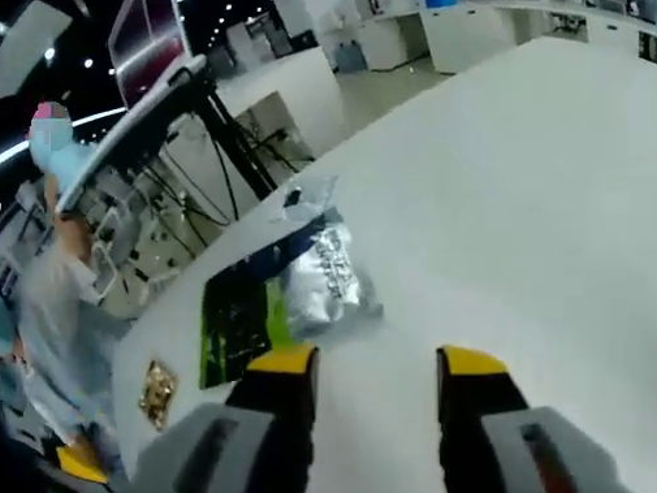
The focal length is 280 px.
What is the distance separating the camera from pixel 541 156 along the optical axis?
17.2 cm

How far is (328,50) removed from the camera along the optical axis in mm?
3437

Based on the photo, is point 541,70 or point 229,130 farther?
point 229,130

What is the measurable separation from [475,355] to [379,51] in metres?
3.68

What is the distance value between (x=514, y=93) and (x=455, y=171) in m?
0.19

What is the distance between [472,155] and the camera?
20.9 cm

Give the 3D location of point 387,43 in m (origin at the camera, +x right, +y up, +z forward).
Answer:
(0.614, 2.482, 2.610)

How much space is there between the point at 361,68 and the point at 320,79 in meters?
2.42

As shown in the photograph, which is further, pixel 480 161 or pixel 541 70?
pixel 541 70

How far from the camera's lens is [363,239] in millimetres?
203

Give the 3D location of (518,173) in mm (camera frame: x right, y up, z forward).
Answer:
(150, 58, 174)

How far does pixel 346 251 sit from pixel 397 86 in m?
2.83

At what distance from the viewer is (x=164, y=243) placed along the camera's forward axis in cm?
235.7

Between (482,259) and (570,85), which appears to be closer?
(482,259)

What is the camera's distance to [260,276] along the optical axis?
22.6 cm

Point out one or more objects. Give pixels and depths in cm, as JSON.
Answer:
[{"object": "sachet", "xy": [292, 294], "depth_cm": 19.8}]

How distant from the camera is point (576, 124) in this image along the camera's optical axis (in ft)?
0.56

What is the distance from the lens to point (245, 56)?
4112 mm
